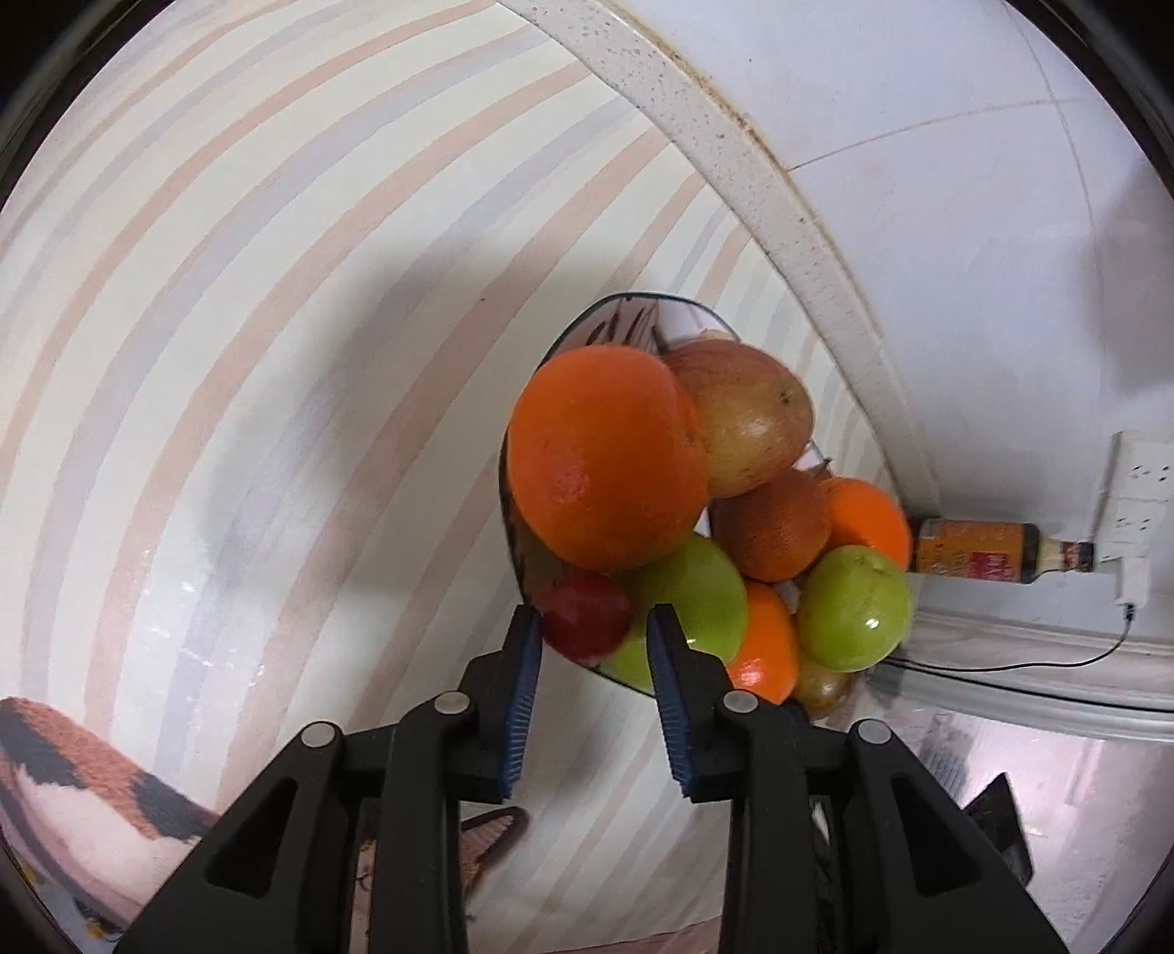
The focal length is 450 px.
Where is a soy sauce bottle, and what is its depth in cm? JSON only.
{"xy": [947, 548], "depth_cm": 36.3}
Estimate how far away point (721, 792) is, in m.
0.065
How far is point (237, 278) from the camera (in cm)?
10.2
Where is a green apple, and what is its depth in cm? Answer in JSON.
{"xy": [853, 614], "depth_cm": 15.3}
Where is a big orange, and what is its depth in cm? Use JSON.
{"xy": [605, 448], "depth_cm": 10.2}
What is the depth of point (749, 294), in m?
0.244
